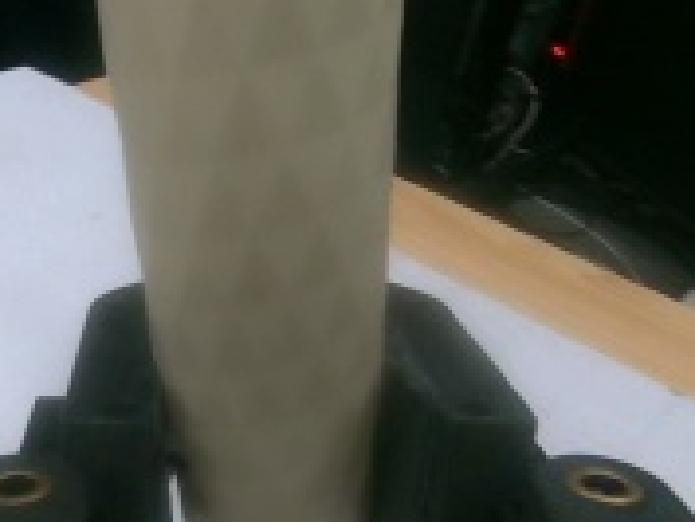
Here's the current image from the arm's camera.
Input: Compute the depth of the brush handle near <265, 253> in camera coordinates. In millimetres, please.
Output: 73 millimeters
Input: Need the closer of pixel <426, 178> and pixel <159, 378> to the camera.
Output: pixel <159, 378>
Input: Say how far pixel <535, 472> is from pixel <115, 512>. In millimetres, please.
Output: 38 millimeters
